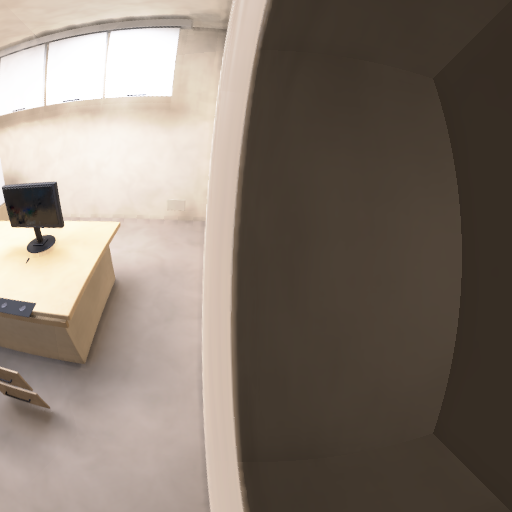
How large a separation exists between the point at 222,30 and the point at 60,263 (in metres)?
3.406

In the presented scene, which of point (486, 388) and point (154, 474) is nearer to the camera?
point (486, 388)

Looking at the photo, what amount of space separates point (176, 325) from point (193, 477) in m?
1.410

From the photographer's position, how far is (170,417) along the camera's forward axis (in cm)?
160.9

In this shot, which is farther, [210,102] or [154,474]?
[210,102]

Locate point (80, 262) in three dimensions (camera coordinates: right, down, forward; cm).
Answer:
(-143.4, 5.3, 181.2)

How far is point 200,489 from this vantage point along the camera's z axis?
3.920ft

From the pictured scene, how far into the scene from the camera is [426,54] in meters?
0.089

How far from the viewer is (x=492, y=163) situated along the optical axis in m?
0.068

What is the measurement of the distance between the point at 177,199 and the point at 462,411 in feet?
13.730

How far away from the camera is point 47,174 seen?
3229 millimetres

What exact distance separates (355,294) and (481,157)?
0.120 metres

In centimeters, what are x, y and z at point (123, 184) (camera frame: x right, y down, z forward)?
(-206.5, -111.5, 362.8)

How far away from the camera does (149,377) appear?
1.854 m

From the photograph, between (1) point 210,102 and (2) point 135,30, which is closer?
(2) point 135,30

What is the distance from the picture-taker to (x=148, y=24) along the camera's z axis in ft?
6.618

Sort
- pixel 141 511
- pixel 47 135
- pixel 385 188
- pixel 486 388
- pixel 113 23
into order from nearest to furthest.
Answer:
pixel 486 388 → pixel 385 188 → pixel 141 511 → pixel 113 23 → pixel 47 135

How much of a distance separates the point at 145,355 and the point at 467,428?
2.352 m

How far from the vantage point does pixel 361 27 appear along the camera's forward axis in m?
0.140

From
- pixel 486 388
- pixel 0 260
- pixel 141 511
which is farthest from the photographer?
pixel 0 260

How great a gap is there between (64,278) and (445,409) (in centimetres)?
218.7

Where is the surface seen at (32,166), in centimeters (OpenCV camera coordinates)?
(-373.8, -149.7, 307.7)

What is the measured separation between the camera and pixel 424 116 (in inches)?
4.02
